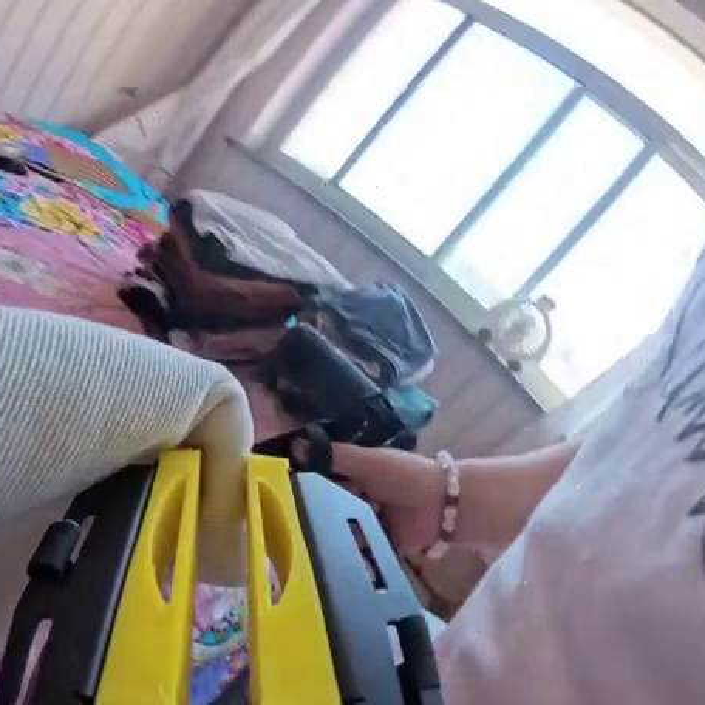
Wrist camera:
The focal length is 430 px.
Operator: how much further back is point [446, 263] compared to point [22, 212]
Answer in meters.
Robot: roughly 1.27 m
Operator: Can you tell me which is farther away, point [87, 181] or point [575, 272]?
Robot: point [575, 272]
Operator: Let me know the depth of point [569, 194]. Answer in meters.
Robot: roughly 1.86 m
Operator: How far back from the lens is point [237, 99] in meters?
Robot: roughly 2.06 m
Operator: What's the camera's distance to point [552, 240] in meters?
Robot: roughly 1.90 m
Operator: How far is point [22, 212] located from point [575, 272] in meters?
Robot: roughly 2.01 m
